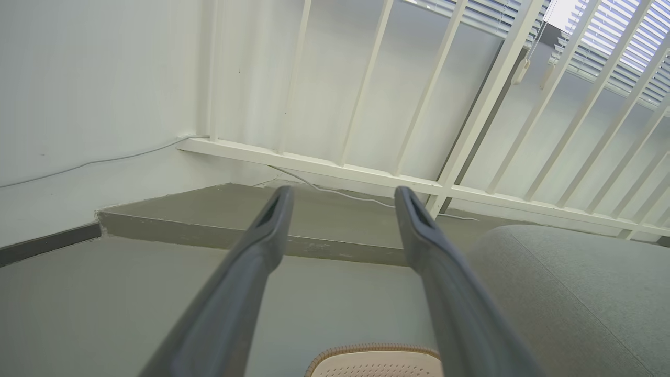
> Point (x=126, y=314) is how far from the camera (metres)? Number only.
0.495
> Point (x=362, y=325) is how far from the camera (metres)? Number only.
0.615
> Point (x=565, y=307) is how far from the camera (metres)? Number only.
0.413
> Point (x=189, y=67) is how far from the camera (metres)? Number only.
0.611
> Point (x=310, y=44) is how far from the camera (metres)? Number only.
0.838
> Point (x=577, y=265) is how far from the camera (metres)? Number only.
0.463
> Range to point (x=545, y=274) (metres)? Number only.
0.466
> Report the point-to-point distance between point (x=310, y=44) and point (x=126, y=314). I need it in metres. Number only.
0.873
